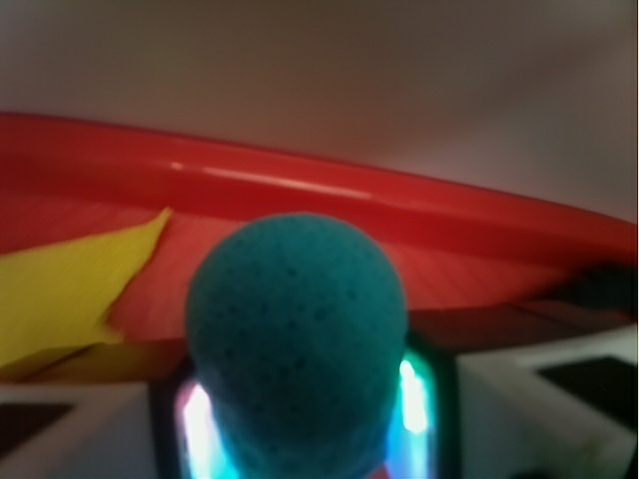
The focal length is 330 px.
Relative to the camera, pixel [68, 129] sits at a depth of 4 inches.
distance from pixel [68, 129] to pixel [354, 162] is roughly 4 inches
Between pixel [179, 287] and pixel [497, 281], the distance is 5 inches.
